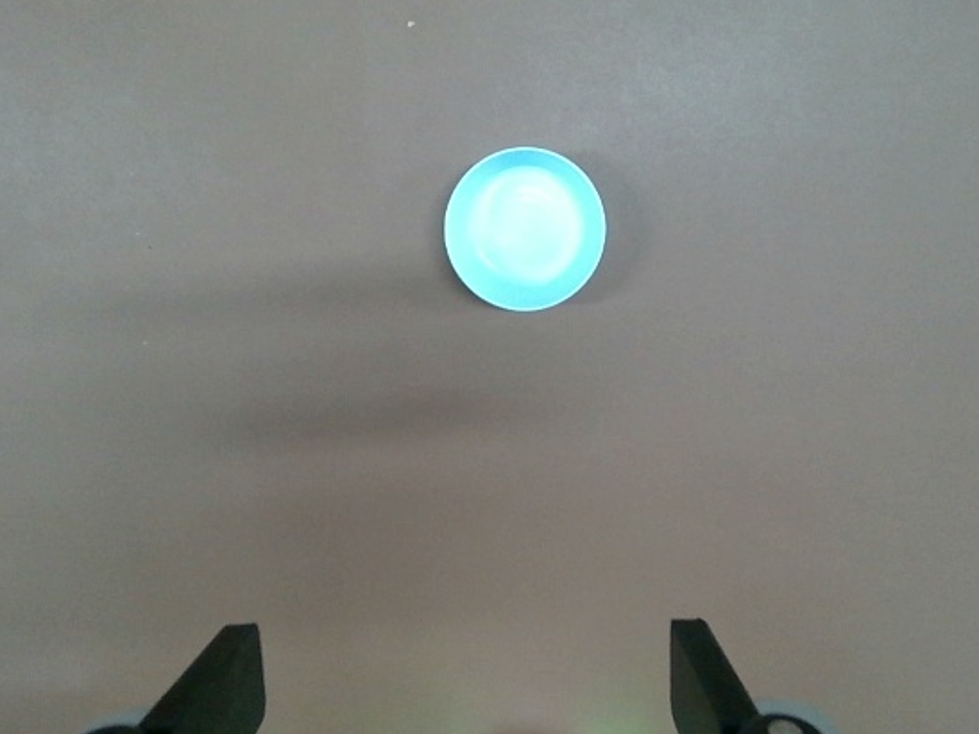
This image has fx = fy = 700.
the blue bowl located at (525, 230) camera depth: 55.1cm.
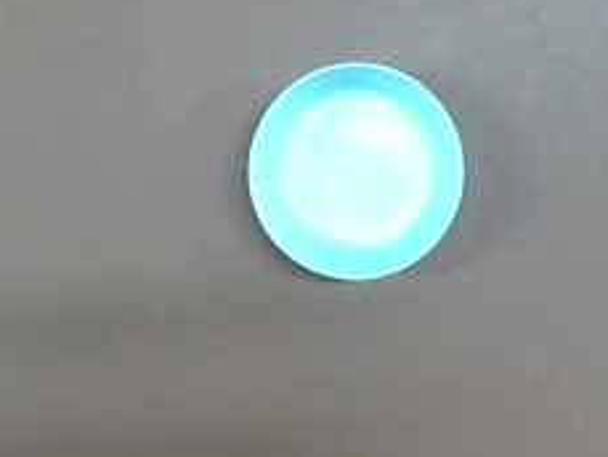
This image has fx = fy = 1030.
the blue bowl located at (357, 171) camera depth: 60.9cm.
